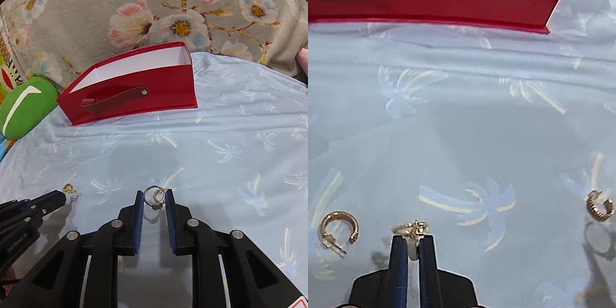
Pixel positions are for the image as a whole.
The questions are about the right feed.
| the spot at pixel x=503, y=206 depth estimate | 18.5 cm. |
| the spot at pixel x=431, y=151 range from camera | 19.7 cm. |
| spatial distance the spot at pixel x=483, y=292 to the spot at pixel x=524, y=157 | 8.9 cm. |
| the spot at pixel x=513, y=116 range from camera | 23.5 cm. |
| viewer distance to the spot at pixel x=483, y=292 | 15.1 cm. |
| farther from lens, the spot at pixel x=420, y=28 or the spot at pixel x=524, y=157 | The spot at pixel x=420, y=28. |
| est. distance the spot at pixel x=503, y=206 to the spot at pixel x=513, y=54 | 14.9 cm. |
